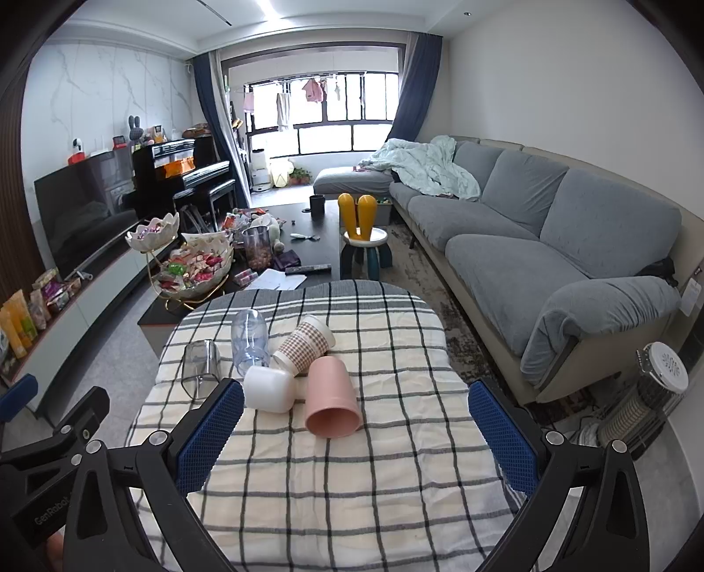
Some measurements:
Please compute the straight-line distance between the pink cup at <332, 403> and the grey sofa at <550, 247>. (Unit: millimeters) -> 1335 mm
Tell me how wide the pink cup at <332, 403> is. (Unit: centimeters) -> My estimate is 6.8 cm.
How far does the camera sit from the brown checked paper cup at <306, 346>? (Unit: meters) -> About 0.417 m from the camera.
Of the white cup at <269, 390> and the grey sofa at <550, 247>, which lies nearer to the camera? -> It looks like the white cup is nearer.
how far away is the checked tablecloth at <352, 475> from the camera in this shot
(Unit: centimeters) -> It's about 29.0 cm away.
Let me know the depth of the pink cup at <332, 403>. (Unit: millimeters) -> Estimated at 309 mm.
